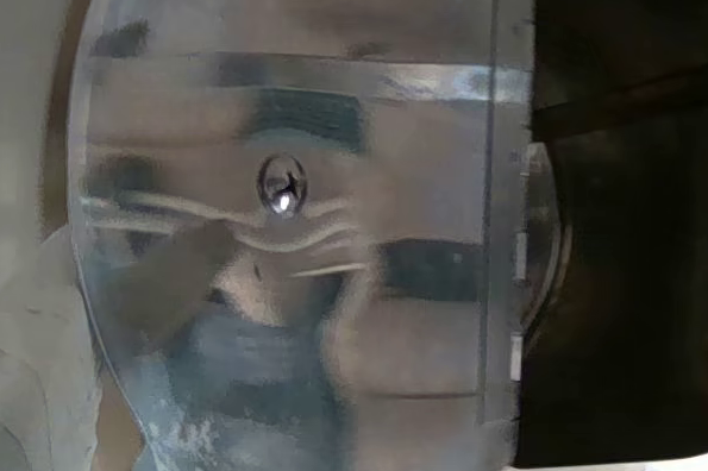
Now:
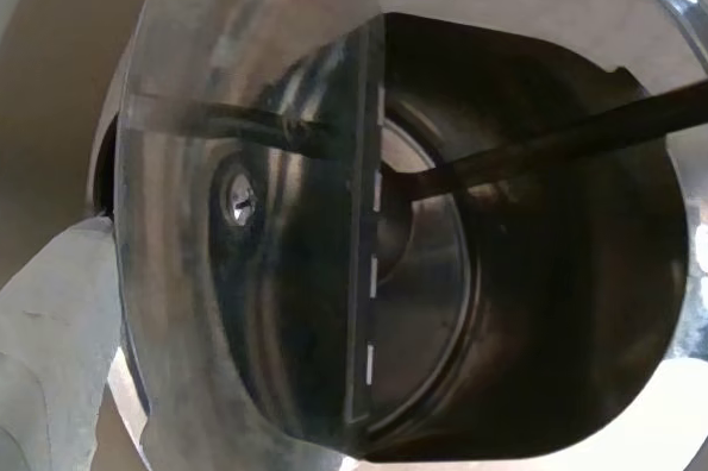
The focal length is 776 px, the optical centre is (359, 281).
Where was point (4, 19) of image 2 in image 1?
out of view
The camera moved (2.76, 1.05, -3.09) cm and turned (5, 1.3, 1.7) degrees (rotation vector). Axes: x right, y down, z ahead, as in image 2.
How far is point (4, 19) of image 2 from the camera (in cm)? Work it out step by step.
In image 1: out of view, so can't triangulate
Depth ≈ 20.4 cm
